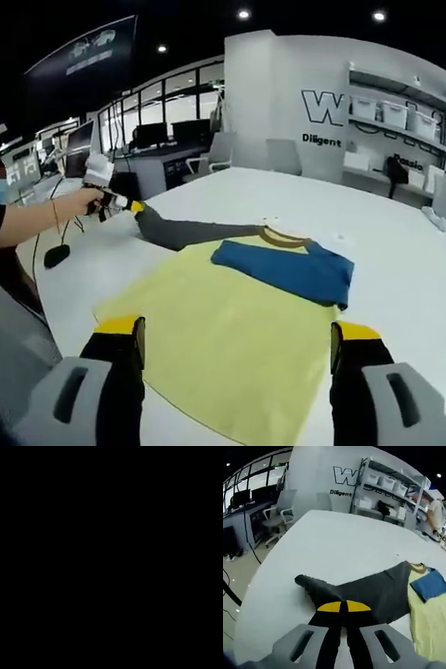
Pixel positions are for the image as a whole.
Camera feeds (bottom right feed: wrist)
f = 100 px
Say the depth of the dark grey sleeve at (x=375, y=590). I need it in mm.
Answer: 205 millimeters
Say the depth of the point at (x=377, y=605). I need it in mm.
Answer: 174 millimeters
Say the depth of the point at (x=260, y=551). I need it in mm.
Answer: 1352 millimeters
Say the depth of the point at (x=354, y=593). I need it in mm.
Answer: 195 millimeters
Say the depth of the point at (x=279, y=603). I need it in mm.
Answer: 159 millimeters
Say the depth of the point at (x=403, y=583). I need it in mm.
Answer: 225 millimeters
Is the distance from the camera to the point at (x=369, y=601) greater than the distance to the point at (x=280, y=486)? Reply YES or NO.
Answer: NO
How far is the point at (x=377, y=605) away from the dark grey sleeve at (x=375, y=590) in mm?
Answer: 39 millimeters
